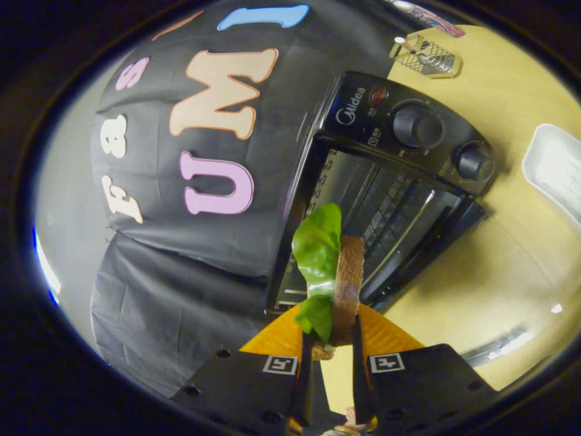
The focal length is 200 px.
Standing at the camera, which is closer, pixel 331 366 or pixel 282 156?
pixel 331 366

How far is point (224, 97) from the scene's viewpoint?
0.483m

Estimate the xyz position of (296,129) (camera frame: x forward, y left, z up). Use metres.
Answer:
(0.572, -0.007, 0.318)

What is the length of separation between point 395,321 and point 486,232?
209 millimetres

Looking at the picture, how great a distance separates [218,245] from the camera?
3.001 ft

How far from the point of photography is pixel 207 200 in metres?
0.762

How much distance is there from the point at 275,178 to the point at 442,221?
598 mm

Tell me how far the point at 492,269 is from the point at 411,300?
0.138 meters

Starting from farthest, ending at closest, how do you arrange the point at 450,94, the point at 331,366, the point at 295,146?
the point at 295,146, the point at 331,366, the point at 450,94

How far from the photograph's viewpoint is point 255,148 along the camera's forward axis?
2.024 ft

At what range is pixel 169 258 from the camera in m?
0.941

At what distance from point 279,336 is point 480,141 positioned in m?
0.218

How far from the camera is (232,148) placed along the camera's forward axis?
61.4 cm

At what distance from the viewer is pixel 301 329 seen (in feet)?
0.307

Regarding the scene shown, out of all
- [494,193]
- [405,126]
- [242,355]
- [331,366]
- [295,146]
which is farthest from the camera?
[295,146]

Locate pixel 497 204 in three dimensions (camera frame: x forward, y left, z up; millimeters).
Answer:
(125, -220, 22)

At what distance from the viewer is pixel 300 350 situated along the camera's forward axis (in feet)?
0.236

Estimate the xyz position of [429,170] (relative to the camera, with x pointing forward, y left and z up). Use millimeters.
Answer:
(119, -102, 44)

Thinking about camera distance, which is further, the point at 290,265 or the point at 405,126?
the point at 290,265

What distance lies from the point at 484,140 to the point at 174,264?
122.3cm

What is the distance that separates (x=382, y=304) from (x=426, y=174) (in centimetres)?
23.3

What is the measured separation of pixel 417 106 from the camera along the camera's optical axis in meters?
0.087

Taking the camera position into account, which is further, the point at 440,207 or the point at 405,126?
the point at 440,207
